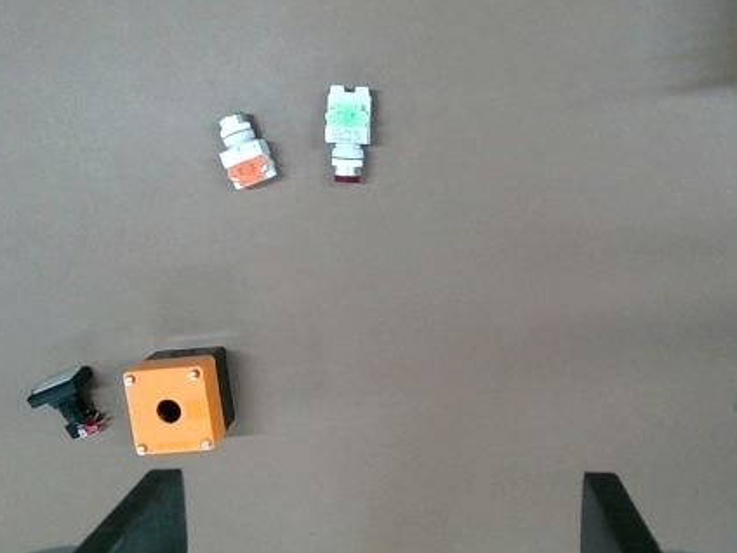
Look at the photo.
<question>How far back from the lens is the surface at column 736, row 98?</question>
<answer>Its depth is about 57 cm.</answer>
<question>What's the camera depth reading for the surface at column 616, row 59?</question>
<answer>57 cm from the camera.</answer>
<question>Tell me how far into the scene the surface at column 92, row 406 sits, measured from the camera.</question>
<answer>It's about 68 cm away.</answer>
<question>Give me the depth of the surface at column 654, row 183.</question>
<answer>That's 59 cm.</answer>
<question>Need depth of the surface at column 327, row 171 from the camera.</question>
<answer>That's 62 cm.</answer>
